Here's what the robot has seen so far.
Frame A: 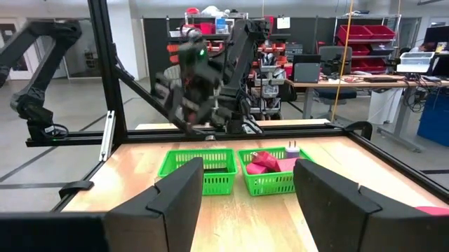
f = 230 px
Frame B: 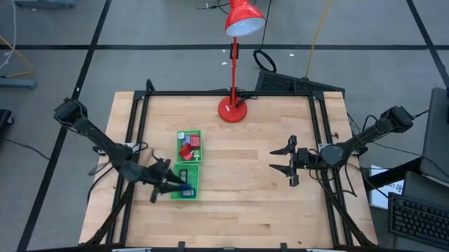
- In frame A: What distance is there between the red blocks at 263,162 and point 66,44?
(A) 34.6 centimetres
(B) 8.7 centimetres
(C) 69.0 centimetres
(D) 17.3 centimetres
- C
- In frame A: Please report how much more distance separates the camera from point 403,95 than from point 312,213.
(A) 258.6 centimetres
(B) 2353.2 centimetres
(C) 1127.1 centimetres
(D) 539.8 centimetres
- A
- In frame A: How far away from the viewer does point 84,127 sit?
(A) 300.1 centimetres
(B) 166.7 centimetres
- A
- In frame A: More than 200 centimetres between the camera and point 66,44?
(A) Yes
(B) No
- B
